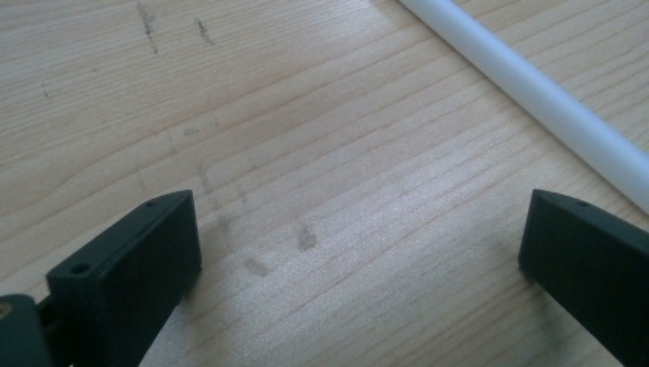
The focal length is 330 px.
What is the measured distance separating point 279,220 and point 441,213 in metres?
0.053

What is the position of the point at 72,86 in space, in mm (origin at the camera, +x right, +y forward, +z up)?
(-99, 129, 38)

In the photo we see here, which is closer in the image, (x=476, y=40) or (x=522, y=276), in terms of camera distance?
(x=522, y=276)

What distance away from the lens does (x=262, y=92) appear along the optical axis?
12.8 centimetres

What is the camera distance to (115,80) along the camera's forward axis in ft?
0.429

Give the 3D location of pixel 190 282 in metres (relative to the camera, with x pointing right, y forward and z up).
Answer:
(-0.036, 0.088, -0.026)

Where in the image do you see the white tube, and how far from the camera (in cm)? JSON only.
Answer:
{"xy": [538, 92], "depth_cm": 12.9}

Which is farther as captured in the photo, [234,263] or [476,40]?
[476,40]

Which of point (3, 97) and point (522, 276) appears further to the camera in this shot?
point (3, 97)

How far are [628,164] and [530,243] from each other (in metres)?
0.064

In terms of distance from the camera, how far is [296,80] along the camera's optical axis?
0.430 ft

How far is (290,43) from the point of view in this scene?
0.139 m

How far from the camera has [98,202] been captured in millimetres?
109

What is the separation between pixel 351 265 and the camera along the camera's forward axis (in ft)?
0.331

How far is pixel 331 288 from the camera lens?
0.321 ft

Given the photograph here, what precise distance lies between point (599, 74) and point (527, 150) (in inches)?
2.11

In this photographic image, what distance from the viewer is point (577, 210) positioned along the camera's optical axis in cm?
6.7

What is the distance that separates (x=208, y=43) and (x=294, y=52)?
0.037m
